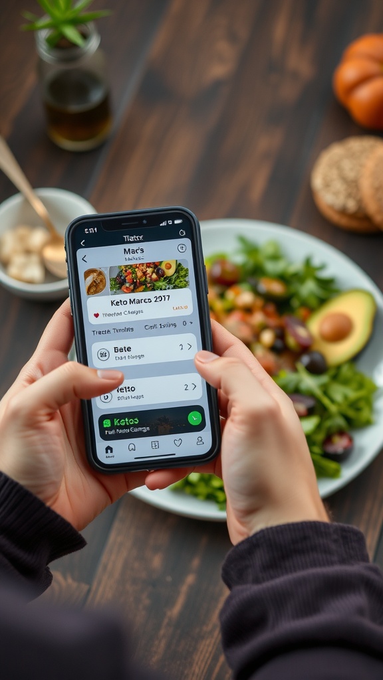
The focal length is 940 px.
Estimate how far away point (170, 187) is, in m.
0.807
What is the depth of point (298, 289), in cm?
75.8
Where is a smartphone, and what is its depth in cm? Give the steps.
Location: (143, 337)
Edge pixels: (129, 213), (157, 468)
Apparent size = √((157 - 129)² + (468 - 213)²) = 257 px
Real size ≈ 15.0 cm
Distance from the camera = focal length · real size / apparent size = 940 · 15.0 / 257 = 54.9 cm
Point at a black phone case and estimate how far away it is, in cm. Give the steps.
Location: (84, 352)
Edge pixels: (131, 212), (153, 467)
Apparent size = √((153 - 131)² + (467 - 212)²) = 256 px
Real size ≈ 15.0 cm
Distance from the camera = focal length · real size / apparent size = 940 · 15.0 / 256 = 55.1 cm
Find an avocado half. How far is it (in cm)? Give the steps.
Location: (358, 318)
Edge pixels: (324, 357), (366, 290)
Apparent size = √((366 - 324)² + (357 - 290)²) = 79 px
Real size ≈ 6.2 cm
Distance from the camera = focal length · real size / apparent size = 940 · 6.2 / 79 = 73.8 cm
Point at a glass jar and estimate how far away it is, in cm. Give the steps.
Location: (74, 91)
Edge pixels: (66, 40), (82, 149)
Apparent size = √((82 - 66)² + (149 - 40)²) = 110 px
Real size ≈ 9.1 cm
Distance from the camera = focal length · real size / apparent size = 940 · 9.1 / 110 = 77.8 cm
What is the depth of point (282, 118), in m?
0.836
